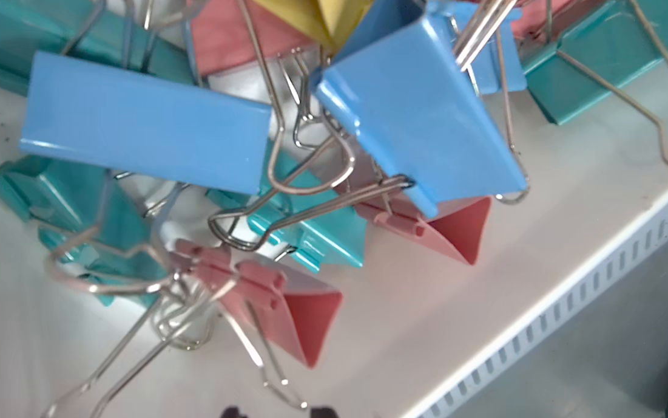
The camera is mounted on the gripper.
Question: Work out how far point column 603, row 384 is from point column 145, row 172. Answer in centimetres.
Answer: Best guess: 43.1 cm.

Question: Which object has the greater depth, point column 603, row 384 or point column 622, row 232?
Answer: The farther one is point column 603, row 384.

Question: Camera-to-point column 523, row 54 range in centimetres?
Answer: Close to 15.7 cm.

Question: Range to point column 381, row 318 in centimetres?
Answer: Looks like 14.7 cm.

